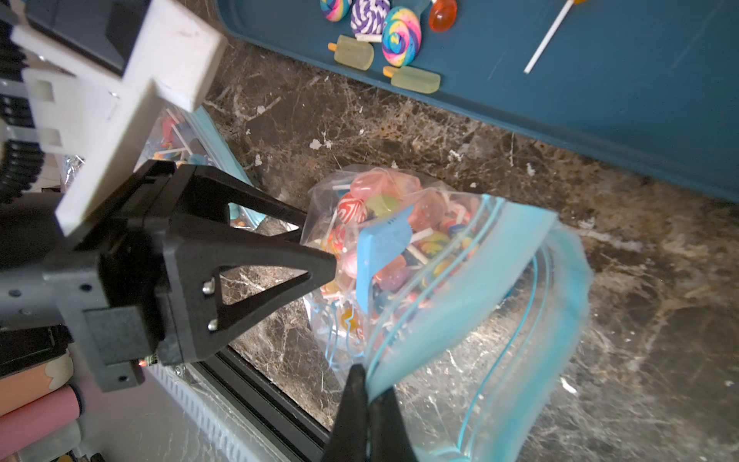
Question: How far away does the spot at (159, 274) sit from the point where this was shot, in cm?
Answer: It's about 10.8 centimeters away.

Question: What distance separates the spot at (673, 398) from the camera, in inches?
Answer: Its depth is about 5.0 inches.

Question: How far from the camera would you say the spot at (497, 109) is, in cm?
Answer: Somewhere near 14.0 centimeters.

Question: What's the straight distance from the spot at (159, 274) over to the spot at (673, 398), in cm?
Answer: I get 24.5 centimeters.

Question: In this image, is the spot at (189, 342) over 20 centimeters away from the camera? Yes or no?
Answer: no

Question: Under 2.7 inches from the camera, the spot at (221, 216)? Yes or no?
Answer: no

